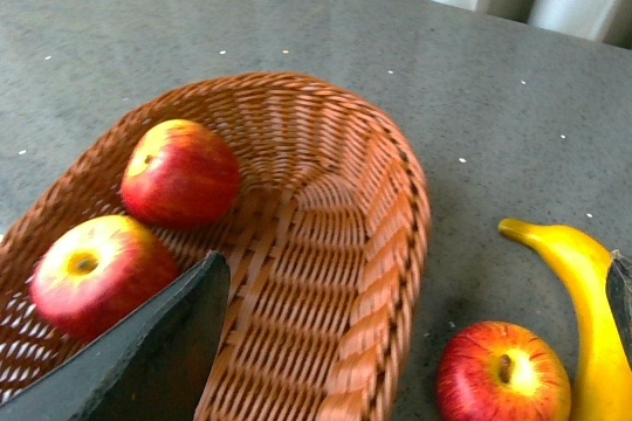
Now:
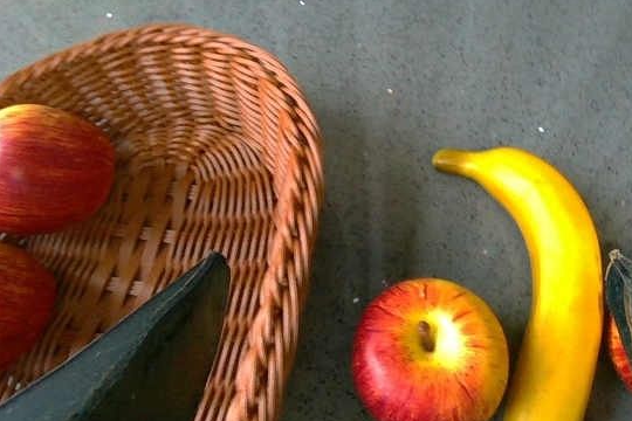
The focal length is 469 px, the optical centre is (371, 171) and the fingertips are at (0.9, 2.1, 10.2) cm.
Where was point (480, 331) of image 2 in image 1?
[553, 370]
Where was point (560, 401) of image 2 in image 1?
out of view
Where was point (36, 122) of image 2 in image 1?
[199, 136]
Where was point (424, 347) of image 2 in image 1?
[501, 378]
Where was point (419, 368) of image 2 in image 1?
[503, 393]
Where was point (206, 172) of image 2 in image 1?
[308, 202]
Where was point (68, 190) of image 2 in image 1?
[210, 196]
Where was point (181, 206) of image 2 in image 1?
[286, 228]
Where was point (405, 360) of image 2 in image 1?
[491, 384]
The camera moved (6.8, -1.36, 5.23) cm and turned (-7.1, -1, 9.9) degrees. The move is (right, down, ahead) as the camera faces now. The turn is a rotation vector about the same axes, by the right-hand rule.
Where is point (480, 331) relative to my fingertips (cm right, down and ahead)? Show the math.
In image 1: (553, 370)
Lens distortion: small
With the camera's turn undone = (553, 370) rotated by (7.1, 1, -9.9) degrees = (581, 273)
Disparity in x = 581 - 480 = 101 px
Pixels from centre = 581 - 371 = 210 px
Depth = (focal length × move right - pixels from centre × move ahead) / disparity = (469 × 6.8 - 210 × 5.23) / 101 = (3189.2 - 1098.3) / 101 = 2090.9 / 101 = 20.7 cm
Right of the camera = (x - centre x) × depth / focal length = (480 - 371) × 20.7 / 469 = 4.8 cm
Down from the camera = (y - centre y) × depth / focal length = (331 - 171) × 20.7 / 469 = 7.1 cm
From the fingertips = (right, down, depth) - fingertips = (4.8, 7.1, 20.7) - (0.9, 2.1, 10.2) = (3.9, 5.0, 10.5) cm
Is that point where the fingertips would close? no
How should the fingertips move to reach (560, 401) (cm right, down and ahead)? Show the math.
In image 1: out of view, so can't triangulate
Depth ≈ 21.6 cm
Right of the camera ≈ 8.8 cm
Down from the camera ≈ 10.8 cm
From the fingertips = (right, down, depth) - fingertips = (8.8, 10.8, 21.6) - (0.9, 2.1, 10.2) = (7.9, 8.7, 11.4) cm
Is that point where the fingertips would close? no
